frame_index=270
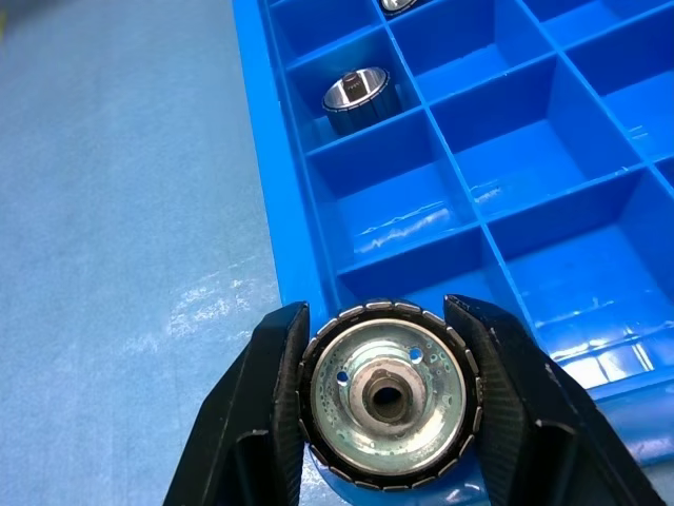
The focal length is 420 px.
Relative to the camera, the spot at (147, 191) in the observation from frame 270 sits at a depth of 26.0 centimetres.
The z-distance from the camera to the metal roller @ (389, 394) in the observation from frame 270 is 8.6 centimetres.
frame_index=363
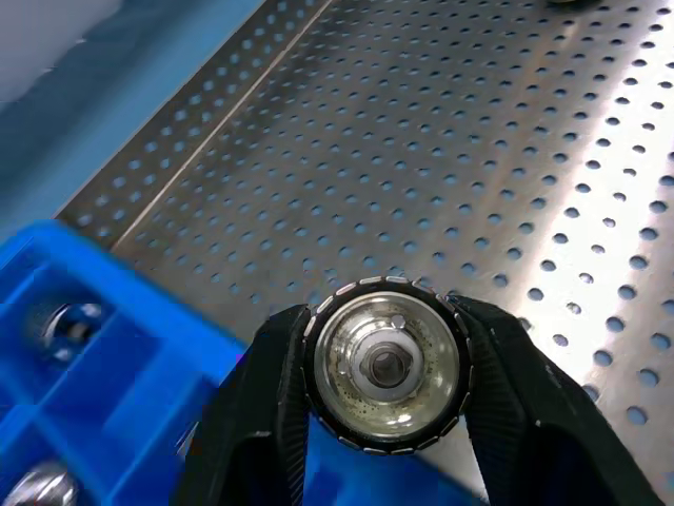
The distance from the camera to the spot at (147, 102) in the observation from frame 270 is 30.5 centimetres.
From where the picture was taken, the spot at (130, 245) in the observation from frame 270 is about 24.3 centimetres away.
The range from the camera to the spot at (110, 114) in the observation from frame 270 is 31.4 centimetres.
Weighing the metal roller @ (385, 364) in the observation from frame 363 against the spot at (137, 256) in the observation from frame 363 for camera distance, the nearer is the metal roller @ (385, 364) in the observation from frame 363.
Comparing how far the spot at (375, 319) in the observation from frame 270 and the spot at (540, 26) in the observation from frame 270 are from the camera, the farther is the spot at (540, 26) in the observation from frame 270.
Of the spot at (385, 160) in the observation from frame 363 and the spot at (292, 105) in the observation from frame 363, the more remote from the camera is the spot at (292, 105) in the observation from frame 363.
